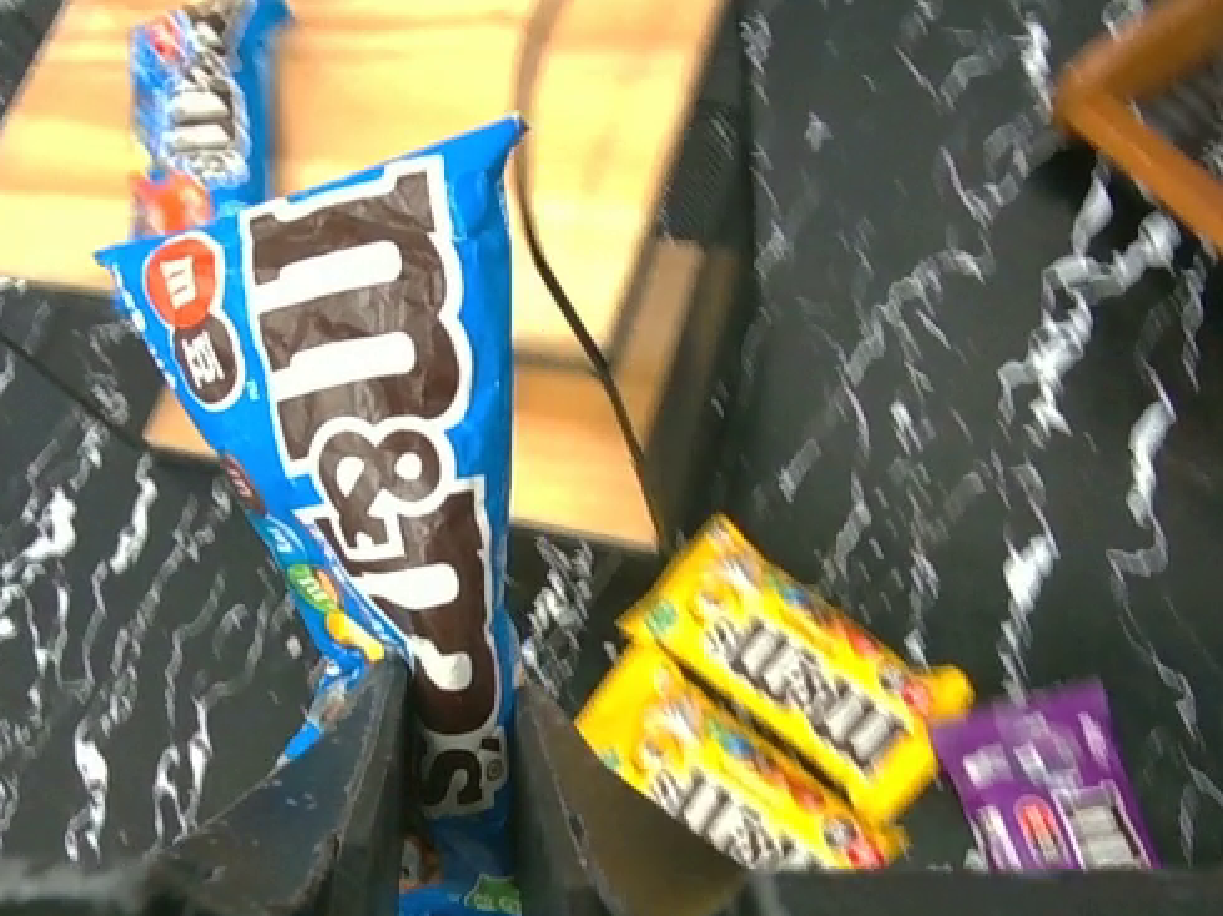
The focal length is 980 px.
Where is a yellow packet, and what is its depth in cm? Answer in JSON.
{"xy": [777, 650], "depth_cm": 38.3}
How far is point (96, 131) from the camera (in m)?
0.385
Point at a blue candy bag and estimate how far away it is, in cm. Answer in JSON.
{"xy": [200, 58], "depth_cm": 34.4}
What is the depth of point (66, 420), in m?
0.571
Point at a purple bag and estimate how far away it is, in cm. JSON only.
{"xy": [1032, 767], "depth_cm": 34.8}
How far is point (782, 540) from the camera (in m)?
0.421
